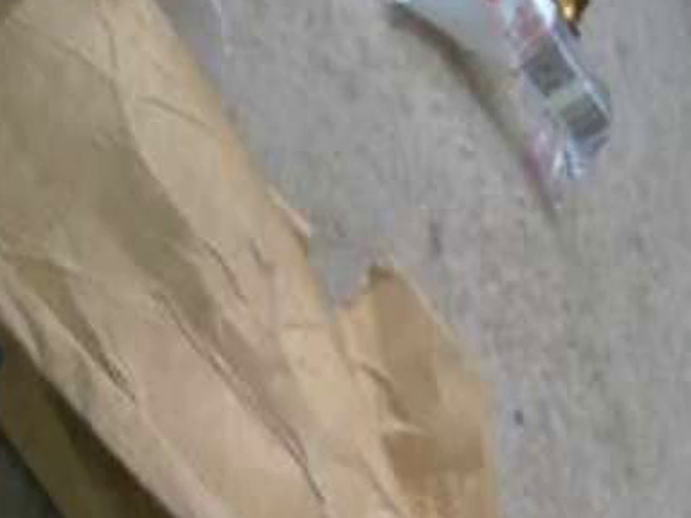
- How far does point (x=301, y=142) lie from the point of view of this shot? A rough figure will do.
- 11 in
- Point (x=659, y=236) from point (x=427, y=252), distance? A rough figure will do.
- 9 in
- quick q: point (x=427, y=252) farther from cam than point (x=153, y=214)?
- Yes
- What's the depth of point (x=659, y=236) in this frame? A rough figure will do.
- 20 in
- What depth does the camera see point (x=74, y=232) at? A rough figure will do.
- 6 in
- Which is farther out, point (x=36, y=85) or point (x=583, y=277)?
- Point (x=583, y=277)
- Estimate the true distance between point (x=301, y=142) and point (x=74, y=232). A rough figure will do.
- 6 in
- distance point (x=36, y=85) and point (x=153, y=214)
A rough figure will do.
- 1 in
